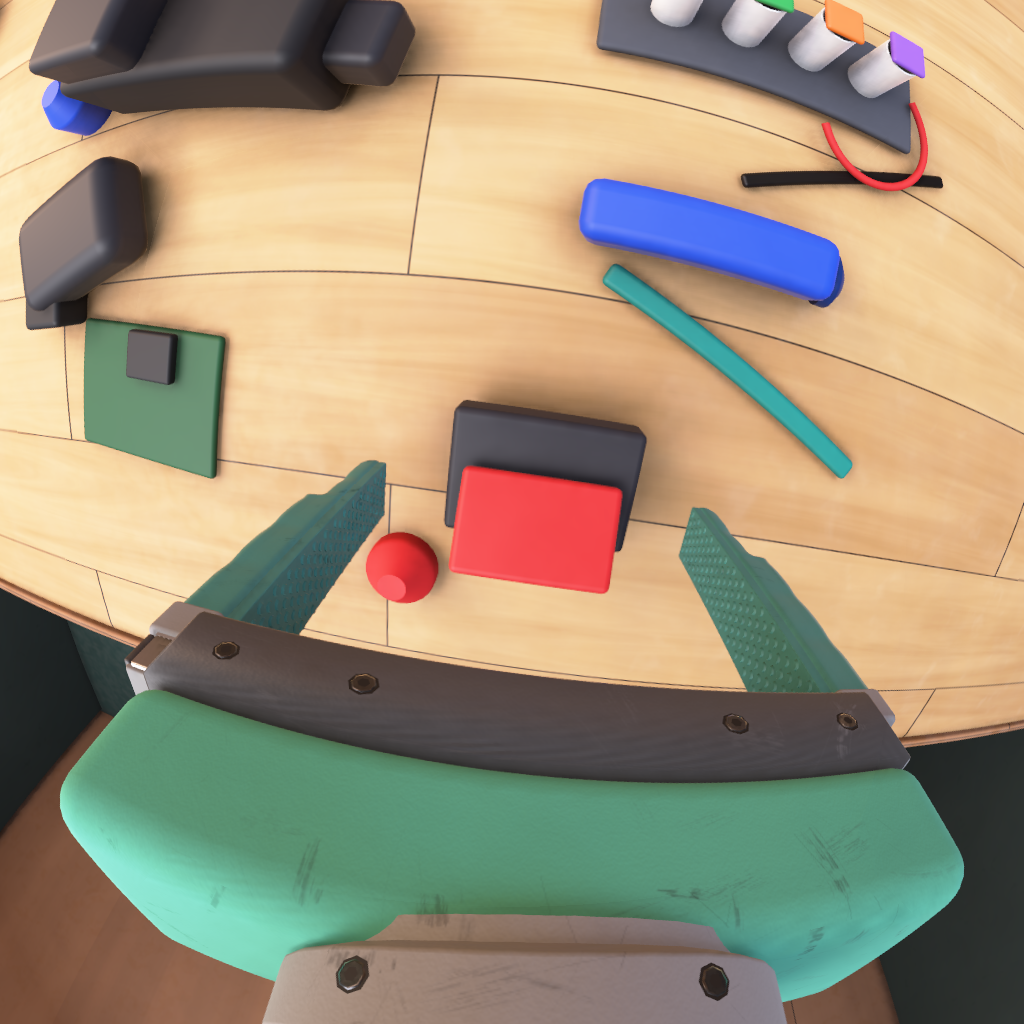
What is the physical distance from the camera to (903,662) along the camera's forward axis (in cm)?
37.2

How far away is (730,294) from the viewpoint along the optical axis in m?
0.27

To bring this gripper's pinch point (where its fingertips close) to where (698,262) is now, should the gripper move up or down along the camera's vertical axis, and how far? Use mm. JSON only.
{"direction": "up", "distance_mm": 135}

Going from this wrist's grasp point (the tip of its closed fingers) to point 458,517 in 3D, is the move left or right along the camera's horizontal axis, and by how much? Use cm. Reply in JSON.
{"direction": "left", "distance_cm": 4.0}

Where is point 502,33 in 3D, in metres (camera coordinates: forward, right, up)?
(0.216, -0.006, 0.303)

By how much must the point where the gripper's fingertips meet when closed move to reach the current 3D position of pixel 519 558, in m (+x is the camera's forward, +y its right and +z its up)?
(0.063, -0.007, -0.026)

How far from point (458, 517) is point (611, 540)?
85mm

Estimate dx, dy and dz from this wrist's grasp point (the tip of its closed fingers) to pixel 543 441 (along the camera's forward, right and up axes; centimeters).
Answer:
(6.8, 0.7, 3.8)

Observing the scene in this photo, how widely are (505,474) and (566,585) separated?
2.72 inches

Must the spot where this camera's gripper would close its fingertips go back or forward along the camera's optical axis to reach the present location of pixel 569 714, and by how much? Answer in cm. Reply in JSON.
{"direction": "back", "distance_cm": 13.8}

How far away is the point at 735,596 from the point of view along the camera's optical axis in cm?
14.9

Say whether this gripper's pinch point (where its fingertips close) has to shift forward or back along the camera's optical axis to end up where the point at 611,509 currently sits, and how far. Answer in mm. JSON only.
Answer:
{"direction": "forward", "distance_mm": 65}

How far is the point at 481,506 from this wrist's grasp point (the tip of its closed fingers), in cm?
7.0

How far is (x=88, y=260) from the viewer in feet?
0.76

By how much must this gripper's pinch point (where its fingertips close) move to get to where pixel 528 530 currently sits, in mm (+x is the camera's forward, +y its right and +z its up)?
(64, -2, -11)

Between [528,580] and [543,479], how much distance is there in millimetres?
56

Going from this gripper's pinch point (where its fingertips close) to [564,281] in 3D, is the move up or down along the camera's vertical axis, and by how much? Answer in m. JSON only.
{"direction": "up", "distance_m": 0.138}

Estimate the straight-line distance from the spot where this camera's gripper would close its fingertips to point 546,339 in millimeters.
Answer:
136

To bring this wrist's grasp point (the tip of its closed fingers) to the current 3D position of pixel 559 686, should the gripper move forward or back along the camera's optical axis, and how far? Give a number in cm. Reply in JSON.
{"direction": "back", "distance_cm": 13.2}

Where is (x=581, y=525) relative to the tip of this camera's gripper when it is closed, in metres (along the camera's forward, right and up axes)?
(0.064, 0.027, -0.008)
